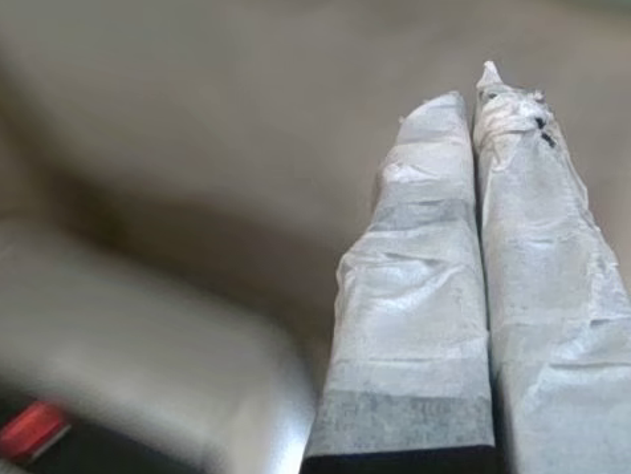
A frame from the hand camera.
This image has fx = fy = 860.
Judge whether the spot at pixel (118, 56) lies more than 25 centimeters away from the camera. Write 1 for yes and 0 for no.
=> 1
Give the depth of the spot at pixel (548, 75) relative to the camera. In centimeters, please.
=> 38.1 centimeters.
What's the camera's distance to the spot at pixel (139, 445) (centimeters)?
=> 56.6 centimeters.
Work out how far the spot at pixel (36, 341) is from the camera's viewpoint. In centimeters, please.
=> 60.9 centimeters.
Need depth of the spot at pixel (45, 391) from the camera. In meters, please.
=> 0.591 meters.
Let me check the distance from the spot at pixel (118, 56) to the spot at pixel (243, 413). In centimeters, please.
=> 23.7 centimeters.
